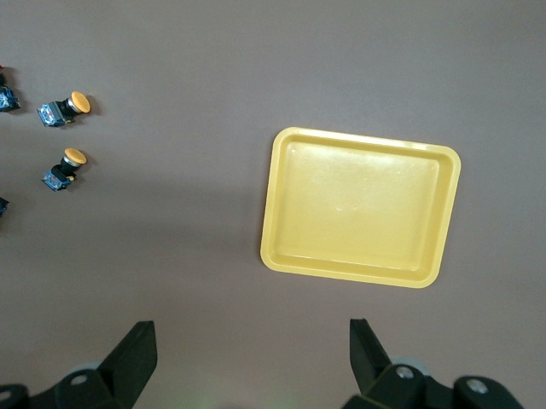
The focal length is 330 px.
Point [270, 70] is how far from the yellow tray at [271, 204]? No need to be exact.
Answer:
About 9 inches, straight-line.
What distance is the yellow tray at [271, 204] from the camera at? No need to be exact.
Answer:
Roughly 23 inches from the viewpoint.
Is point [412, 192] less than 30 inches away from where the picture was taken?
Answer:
yes
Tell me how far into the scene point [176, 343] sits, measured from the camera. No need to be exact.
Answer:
Estimated at 26 inches.
